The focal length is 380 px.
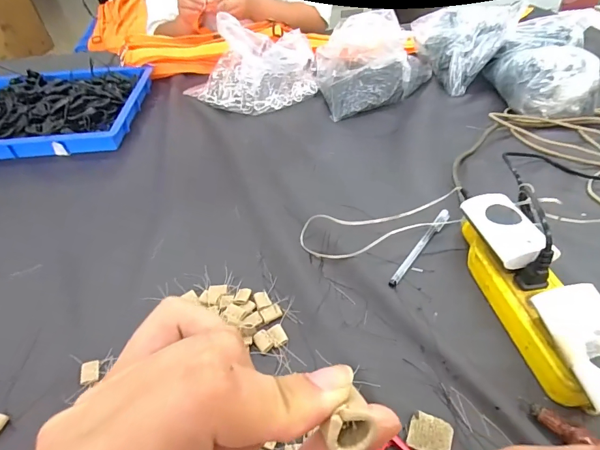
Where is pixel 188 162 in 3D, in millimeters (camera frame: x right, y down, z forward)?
(-171, -97, 598)

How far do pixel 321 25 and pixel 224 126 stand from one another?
530 millimetres

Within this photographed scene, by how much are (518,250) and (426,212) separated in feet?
0.467

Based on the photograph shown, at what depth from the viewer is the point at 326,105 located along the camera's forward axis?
70.9cm

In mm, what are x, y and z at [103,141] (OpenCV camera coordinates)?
(-324, -138, 641)

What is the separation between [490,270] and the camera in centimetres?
37.4

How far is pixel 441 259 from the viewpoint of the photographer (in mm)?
429

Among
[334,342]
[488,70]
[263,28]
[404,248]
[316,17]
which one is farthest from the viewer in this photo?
[316,17]

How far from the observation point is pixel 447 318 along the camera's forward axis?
0.373 meters

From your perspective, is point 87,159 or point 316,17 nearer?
point 87,159

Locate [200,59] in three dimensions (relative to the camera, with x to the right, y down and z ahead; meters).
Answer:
(-0.223, -0.375, 0.870)

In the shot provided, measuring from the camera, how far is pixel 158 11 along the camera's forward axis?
1.063 m

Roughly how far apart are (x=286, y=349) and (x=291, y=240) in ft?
0.473

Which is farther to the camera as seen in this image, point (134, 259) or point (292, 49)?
point (292, 49)

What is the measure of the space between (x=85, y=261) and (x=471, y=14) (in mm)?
743

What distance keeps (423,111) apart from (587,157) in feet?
0.836

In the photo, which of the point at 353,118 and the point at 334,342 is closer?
the point at 334,342

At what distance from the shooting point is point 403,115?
66.6cm

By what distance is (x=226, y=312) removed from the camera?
38.3 centimetres

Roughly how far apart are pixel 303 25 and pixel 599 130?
2.324 feet

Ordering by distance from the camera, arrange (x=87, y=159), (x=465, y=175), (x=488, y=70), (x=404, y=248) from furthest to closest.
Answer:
1. (x=488, y=70)
2. (x=87, y=159)
3. (x=465, y=175)
4. (x=404, y=248)

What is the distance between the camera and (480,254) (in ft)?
1.284

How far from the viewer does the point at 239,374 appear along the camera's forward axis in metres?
0.084
